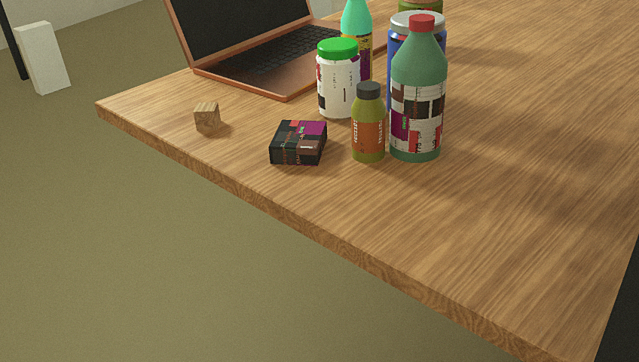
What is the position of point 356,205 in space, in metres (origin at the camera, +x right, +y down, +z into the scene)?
(0.044, 0.029, 0.635)

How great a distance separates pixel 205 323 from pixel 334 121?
3.431ft

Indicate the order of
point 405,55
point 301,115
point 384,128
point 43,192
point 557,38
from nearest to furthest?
point 405,55
point 384,128
point 301,115
point 557,38
point 43,192

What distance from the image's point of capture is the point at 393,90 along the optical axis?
674 mm

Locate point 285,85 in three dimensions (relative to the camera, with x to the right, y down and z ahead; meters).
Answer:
(-0.056, -0.159, 0.906)

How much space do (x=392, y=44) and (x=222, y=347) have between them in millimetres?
1119

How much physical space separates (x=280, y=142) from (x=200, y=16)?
1.390 ft

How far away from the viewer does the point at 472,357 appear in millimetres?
1496

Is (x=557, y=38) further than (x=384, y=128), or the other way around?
(x=557, y=38)

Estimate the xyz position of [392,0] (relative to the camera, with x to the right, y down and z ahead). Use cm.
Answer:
(18.2, -44.7, 134.2)

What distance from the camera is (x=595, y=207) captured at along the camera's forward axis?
1.999 feet

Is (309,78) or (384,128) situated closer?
(384,128)

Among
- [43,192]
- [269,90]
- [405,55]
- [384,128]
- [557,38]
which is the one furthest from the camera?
[43,192]

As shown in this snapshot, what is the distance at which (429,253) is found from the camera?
56.0 centimetres

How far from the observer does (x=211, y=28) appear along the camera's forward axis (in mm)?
1023

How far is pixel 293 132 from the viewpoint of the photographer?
73.5 cm

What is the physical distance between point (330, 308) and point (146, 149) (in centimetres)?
134.9

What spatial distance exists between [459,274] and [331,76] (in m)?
0.36

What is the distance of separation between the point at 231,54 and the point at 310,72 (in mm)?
188

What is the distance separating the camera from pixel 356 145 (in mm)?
704

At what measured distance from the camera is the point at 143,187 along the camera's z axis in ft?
7.52

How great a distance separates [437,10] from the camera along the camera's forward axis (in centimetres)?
96.4
